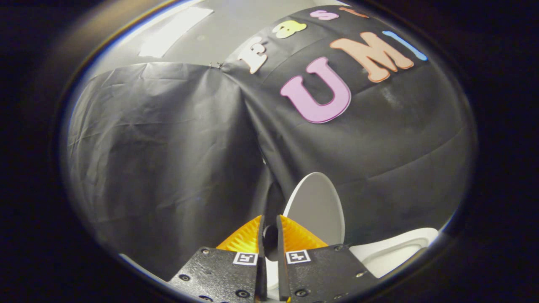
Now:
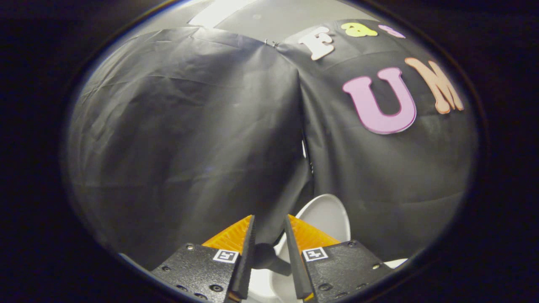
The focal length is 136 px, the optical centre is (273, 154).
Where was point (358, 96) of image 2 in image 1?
[295, 96]
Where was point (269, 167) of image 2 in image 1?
[233, 180]
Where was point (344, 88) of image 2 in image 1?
[282, 92]
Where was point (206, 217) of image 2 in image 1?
[196, 233]
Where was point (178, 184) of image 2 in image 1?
[166, 210]
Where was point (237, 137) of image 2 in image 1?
[199, 162]
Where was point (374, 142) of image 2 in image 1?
[321, 131]
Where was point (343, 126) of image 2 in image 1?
[288, 128]
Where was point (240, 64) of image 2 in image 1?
[189, 96]
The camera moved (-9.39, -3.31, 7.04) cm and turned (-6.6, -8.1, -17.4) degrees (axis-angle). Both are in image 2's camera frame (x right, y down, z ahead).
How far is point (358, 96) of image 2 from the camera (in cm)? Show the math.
Same point in image 1: (295, 96)
Lens distortion: too large to triangulate
Depth by eye ≈ 42.9 cm
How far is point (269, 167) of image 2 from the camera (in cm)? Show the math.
Same point in image 1: (233, 180)
Lens distortion: too large to triangulate
Depth by eye ≈ 48.0 cm
